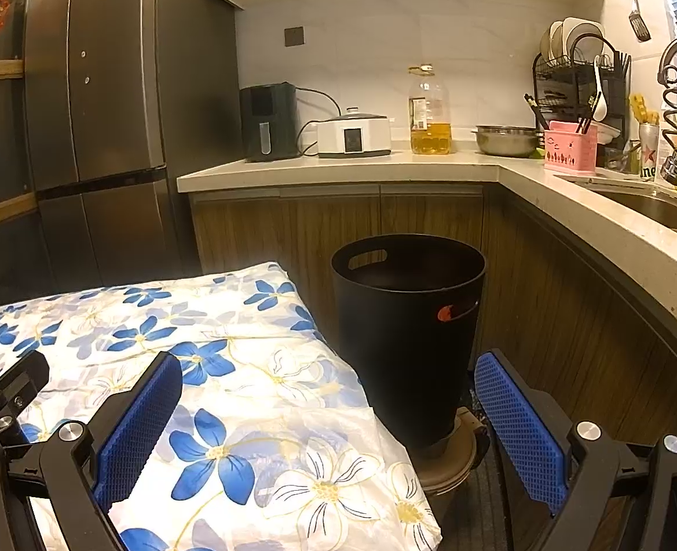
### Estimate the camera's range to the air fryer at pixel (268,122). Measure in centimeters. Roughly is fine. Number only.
123

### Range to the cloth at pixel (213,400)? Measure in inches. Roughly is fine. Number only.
14

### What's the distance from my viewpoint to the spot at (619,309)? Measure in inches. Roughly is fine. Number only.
14

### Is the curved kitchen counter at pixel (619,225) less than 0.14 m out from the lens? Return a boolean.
false

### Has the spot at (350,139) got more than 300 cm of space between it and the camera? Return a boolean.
false

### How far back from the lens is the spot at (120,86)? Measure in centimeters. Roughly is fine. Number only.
82

